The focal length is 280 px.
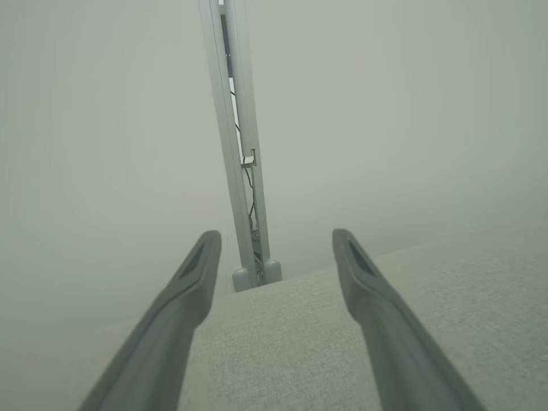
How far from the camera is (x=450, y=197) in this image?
2.421ft

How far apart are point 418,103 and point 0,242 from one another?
2.959 ft

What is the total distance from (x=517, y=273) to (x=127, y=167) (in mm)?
633

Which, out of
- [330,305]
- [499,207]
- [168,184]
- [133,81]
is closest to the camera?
[330,305]

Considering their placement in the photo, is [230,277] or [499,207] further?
[499,207]

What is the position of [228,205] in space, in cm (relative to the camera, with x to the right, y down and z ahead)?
(-9.6, 0.1, 59.7)

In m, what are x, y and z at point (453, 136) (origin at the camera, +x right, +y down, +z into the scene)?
(0.451, -0.175, 0.686)

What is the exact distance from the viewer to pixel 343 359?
0.772ft

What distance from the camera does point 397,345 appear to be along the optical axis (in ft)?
0.206

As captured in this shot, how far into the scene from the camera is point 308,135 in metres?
0.603

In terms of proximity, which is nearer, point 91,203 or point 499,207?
point 91,203

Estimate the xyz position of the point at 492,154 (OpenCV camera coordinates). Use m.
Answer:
(0.591, -0.139, 0.729)

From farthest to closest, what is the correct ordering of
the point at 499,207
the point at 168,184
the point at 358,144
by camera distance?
the point at 499,207 → the point at 358,144 → the point at 168,184

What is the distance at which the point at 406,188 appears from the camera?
0.698 meters

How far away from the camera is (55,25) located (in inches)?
17.45

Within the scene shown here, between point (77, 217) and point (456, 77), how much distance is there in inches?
34.27

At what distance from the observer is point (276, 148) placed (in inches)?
23.45

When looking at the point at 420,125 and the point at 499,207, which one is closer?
the point at 420,125

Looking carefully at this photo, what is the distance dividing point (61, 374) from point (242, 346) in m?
0.176

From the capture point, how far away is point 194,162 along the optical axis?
0.555m

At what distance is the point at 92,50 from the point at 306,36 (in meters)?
0.378

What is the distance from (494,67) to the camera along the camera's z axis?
25.84 inches

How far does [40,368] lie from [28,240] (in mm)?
346
